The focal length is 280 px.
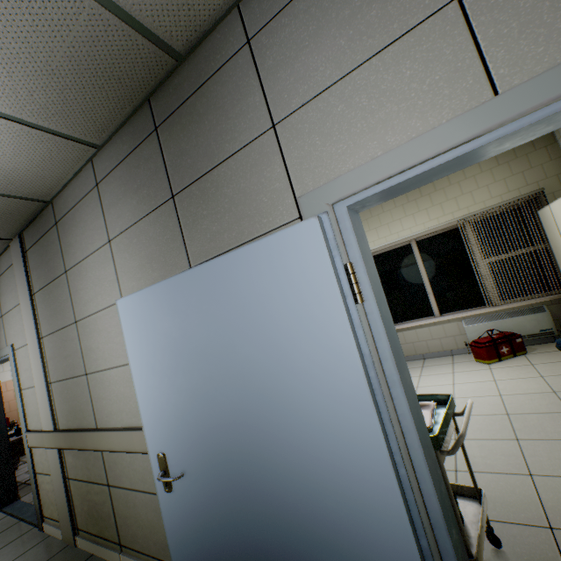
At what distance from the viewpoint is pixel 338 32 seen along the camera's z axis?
3.99 feet

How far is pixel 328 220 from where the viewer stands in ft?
4.09

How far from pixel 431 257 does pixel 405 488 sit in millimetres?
5316

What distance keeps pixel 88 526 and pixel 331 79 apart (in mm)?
4095

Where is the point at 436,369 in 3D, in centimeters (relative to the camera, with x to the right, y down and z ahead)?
(271, 154, 486)

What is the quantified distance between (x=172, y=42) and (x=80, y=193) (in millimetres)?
1541

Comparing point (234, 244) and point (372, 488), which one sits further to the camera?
point (234, 244)

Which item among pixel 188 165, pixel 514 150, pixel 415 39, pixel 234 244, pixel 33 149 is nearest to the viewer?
pixel 415 39

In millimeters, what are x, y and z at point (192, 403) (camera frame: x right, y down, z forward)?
(-487, 681, 1552)

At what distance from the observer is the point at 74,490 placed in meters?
2.80

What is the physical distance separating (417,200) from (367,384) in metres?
5.39

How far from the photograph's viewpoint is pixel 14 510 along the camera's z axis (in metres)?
3.91

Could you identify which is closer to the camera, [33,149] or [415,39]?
[415,39]

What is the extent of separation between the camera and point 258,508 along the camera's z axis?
138 centimetres

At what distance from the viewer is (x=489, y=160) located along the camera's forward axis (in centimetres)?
493

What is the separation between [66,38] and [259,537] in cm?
266

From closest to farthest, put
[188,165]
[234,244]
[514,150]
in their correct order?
1. [234,244]
2. [188,165]
3. [514,150]

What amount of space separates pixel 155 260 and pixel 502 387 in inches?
170

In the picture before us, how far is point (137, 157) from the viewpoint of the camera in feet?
6.54

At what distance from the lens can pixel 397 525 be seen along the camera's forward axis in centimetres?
109

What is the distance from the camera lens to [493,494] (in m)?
2.04

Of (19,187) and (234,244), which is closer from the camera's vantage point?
(234,244)

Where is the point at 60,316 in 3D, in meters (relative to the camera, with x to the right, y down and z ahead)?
(-2.17, 0.35, 2.76)
